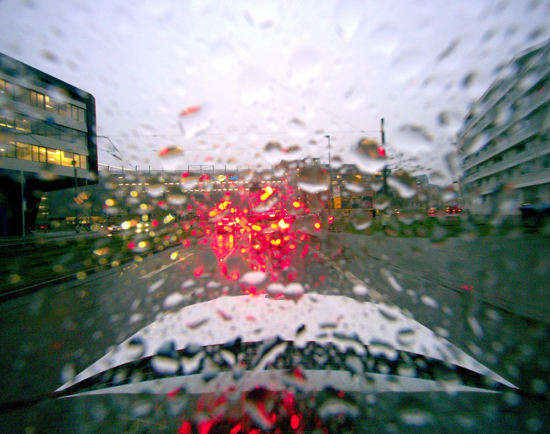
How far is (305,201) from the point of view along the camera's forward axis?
17552mm

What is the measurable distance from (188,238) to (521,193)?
43.0 meters

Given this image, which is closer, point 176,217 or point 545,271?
point 545,271

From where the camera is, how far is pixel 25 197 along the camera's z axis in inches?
846

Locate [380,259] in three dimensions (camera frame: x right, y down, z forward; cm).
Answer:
(342, 145, 693)

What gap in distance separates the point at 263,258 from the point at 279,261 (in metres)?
0.81

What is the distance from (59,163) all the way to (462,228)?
168 feet

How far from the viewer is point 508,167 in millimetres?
29330

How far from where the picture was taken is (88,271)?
594cm

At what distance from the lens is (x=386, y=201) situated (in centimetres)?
1689

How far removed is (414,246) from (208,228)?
26.2 m

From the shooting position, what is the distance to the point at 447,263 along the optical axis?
5734 millimetres

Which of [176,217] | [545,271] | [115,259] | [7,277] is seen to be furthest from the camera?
[176,217]

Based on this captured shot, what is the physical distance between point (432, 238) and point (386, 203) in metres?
6.72

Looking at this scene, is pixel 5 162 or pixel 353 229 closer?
pixel 353 229

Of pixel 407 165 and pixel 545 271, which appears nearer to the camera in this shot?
pixel 545 271

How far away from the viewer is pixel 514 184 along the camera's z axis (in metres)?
29.1

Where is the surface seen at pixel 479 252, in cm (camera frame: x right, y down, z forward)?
(641, 116, 656)

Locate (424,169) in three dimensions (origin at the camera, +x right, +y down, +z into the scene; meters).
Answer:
(9.14, -2.85, 12.88)

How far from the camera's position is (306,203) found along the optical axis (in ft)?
57.5

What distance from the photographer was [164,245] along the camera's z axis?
11.5 m

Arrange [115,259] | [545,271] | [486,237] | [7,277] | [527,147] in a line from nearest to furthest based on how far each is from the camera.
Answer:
[545,271], [7,277], [115,259], [486,237], [527,147]

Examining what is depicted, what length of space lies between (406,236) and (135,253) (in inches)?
540
